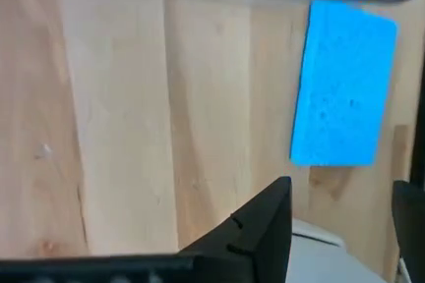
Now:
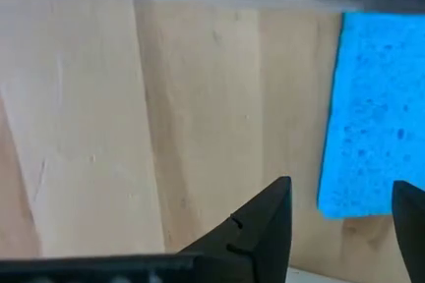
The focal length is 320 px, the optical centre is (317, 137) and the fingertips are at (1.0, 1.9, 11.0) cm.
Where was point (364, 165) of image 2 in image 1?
[325, 125]
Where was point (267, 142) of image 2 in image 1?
[253, 104]
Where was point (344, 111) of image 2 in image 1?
[310, 83]
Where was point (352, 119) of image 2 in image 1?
[316, 89]
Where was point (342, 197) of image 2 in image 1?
[309, 149]
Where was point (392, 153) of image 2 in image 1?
[346, 118]
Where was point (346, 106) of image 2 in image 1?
[312, 79]
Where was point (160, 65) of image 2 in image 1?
[180, 46]
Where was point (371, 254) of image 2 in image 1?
[332, 202]
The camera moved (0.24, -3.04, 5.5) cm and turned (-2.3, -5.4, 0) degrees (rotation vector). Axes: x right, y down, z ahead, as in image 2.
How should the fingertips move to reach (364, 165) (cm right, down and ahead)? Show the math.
In image 1: (325, 125)
Lens distortion: small
Without the rotation = (325, 125) rotated by (2.3, 5.4, 0) degrees = (355, 112)
Shift in y = 112 - 165 = -53 px
Pixels from centre = 112 - 137 = -25 px
Depth = (focal length · move down - pixels from centre · move ahead) / shift = (320 · (-3.04) - (-25) · 5.5) / (-53) = (-972.8 - (-137.5)) / (-53) = -835.3 / (-53) = 15.8 cm
Right of the camera = (x - centre x) · depth / focal length = (364 - 317) · 15.8 / 320 = 2.3 cm
Down from the camera = (y - centre y) · depth / focal length = (165 - 137) · 15.8 / 320 = 1.4 cm
From the fingertips = (right, down, depth) - fingertips = (2.3, 1.4, 15.8) - (1.0, 1.9, 11.0) = (1.3, -0.5, 4.8) cm
Is that point where the fingertips would close? no
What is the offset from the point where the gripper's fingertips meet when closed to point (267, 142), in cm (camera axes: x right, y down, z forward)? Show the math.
In image 1: (253, 104)
Lens distortion: small
Without the rotation = (253, 104) rotated by (2.3, 5.4, 0) degrees = (284, 92)
Shift in y = 92 - 142 = -50 px
Pixels from centre = 92 - 137 = -45 px
Depth = (focal length · move down - pixels from centre · move ahead) / shift = (320 · (-3.04) - (-45) · 5.5) / (-50) = (-972.8 - (-247.5)) / (-50) = -725.3 / (-50) = 14.5 cm
Right of the camera = (x - centre x) · depth / focal length = (267 - 317) · 14.5 / 320 = -2.3 cm
Down from the camera = (y - centre y) · depth / focal length = (142 - 137) · 14.5 / 320 = 0.2 cm
From the fingertips = (right, down, depth) - fingertips = (-2.3, 0.2, 14.5) - (1.0, 1.9, 11.0) = (-3.3, -1.7, 3.5) cm
Is that point where the fingertips would close? no
